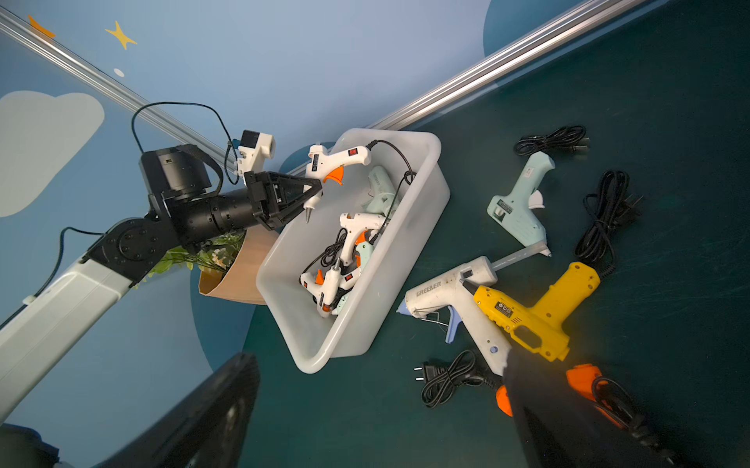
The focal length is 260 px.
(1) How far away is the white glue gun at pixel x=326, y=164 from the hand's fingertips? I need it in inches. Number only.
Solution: 14.5
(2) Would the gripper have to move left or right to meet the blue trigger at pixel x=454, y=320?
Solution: right
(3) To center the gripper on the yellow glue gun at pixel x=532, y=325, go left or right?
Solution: right
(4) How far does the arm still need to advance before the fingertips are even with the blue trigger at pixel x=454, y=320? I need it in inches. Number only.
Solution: 8.7
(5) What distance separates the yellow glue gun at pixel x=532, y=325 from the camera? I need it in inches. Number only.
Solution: 12.3
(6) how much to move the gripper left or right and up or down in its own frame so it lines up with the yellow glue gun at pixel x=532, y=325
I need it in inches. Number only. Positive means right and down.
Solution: (7.3, 6.2)
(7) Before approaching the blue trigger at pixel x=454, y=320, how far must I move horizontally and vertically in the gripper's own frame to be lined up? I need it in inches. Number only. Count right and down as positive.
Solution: (4.5, 8.1)
